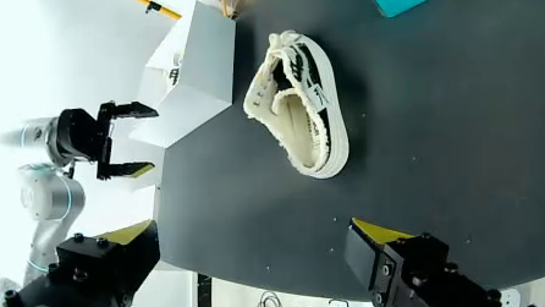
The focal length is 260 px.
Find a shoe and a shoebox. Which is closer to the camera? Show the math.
Shoe: at (292, 93), depth ≈ 33.7 cm
Shoebox: at (188, 72), depth ≈ 53.4 cm
Compare the depths: 33.7 < 53.4
Closer: shoe
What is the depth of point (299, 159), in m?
0.339
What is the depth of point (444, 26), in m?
0.249
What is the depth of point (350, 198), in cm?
31.0
